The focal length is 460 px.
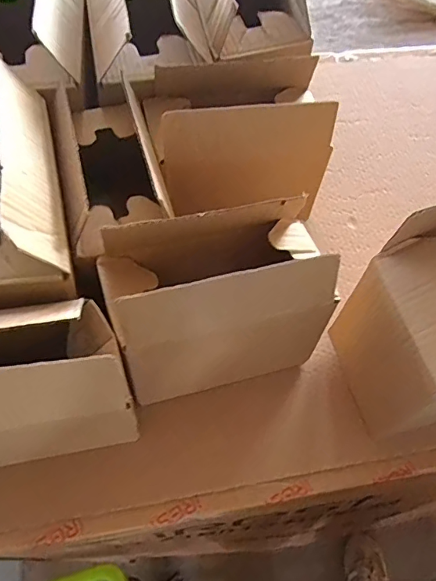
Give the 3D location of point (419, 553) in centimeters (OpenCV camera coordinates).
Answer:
(49.4, 64.5, 113.5)

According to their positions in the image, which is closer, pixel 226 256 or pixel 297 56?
pixel 226 256

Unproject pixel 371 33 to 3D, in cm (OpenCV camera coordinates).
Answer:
(74.4, -124.7, 224.8)

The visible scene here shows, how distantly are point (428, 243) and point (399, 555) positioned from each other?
1.038 metres

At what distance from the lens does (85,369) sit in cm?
32.7

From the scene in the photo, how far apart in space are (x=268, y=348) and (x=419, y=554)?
0.995 metres

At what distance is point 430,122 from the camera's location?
76.1cm

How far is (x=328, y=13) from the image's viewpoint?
247.1 centimetres

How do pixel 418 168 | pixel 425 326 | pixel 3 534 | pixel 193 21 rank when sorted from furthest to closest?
1. pixel 418 168
2. pixel 193 21
3. pixel 3 534
4. pixel 425 326

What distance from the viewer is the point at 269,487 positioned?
460 millimetres

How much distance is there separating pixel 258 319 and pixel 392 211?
13.86 inches

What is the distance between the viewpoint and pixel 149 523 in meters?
0.441

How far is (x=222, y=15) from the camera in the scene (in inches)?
20.68

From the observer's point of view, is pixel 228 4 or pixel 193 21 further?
pixel 193 21

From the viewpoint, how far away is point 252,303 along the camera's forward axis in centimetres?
39.2

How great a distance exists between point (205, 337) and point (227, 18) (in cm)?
36.6

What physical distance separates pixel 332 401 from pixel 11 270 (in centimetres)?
34.6

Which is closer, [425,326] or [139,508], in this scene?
[425,326]

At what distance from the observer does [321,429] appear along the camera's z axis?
19.26 inches

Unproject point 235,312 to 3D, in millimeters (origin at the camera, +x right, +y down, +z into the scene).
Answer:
(15, 19, 393)

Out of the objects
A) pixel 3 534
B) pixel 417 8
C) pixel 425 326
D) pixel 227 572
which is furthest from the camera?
pixel 417 8

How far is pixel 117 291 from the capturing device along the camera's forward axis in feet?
1.367

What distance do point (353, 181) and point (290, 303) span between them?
349 millimetres
